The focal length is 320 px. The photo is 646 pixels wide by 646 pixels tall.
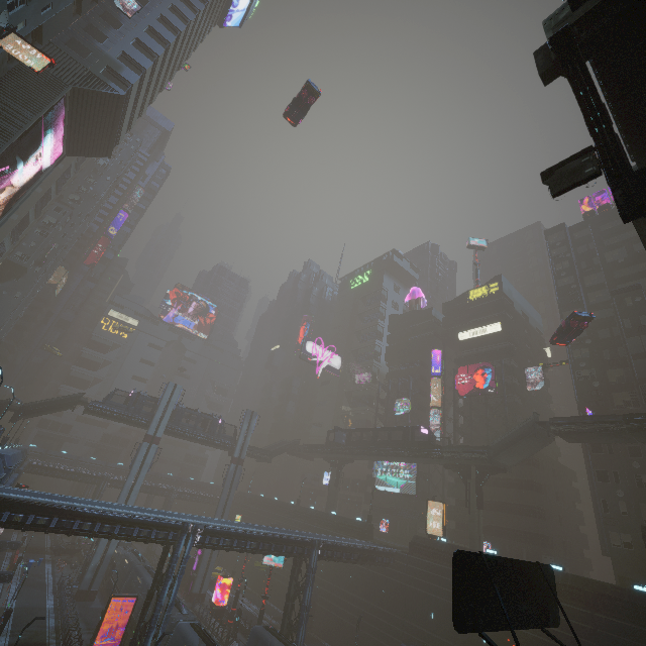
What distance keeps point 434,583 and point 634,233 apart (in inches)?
2120

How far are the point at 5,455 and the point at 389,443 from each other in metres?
42.5

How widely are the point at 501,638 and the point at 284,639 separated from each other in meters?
19.6

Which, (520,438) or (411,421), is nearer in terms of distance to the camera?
(520,438)

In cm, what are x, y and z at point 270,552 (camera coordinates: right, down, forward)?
(-501, 2169, 3052)

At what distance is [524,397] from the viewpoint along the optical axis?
165ft

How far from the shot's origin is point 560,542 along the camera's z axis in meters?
41.6

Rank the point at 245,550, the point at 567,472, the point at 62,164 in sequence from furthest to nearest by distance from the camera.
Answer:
1. the point at 62,164
2. the point at 567,472
3. the point at 245,550

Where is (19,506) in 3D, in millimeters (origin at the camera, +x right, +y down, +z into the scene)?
(-19706, 11902, 20984)

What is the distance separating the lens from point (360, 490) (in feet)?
220

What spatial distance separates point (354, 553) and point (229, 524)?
16166 millimetres

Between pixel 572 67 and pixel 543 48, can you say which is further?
pixel 543 48

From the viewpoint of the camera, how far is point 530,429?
35.5 m

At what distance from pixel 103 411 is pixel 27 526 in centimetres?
2675

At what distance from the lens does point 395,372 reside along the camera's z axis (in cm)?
6931

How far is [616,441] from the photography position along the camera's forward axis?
3244 centimetres

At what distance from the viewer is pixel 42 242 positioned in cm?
6100

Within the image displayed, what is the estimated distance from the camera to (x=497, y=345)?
54.6m

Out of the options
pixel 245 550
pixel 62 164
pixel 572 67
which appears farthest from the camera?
pixel 62 164

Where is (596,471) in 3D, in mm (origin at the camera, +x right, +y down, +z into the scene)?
(30960, 16882, 36625)

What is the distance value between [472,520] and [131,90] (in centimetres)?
5915

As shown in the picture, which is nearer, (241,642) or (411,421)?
(241,642)

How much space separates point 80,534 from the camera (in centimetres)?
2298
